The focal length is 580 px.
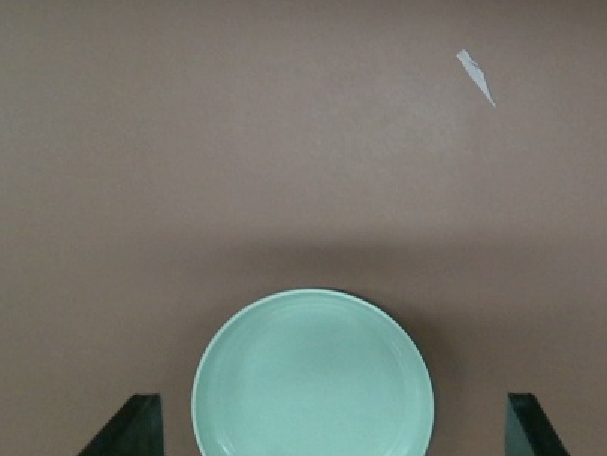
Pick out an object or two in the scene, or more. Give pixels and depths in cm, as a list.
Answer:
- green plate (313, 405): 50.8 cm

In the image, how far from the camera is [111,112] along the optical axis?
0.513 meters

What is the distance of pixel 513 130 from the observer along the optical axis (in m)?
0.468

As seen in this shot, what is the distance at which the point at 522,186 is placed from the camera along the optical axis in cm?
47.1

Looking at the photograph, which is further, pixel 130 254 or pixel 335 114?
pixel 130 254

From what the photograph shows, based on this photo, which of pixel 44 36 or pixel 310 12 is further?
pixel 44 36

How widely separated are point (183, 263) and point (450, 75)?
280 mm

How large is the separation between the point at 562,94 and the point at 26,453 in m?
0.561

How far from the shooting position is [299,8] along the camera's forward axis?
1.584 ft

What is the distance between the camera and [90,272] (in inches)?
20.83

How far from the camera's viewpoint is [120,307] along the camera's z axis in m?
0.528

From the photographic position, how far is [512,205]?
0.474m

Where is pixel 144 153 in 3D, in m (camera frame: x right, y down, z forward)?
(-0.135, -0.065, 0.513)

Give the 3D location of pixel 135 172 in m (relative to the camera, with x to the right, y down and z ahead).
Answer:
(-0.143, -0.049, 0.515)

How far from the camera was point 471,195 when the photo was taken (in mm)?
478

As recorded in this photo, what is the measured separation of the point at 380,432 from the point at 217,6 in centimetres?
38.8

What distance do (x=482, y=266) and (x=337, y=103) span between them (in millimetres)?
185
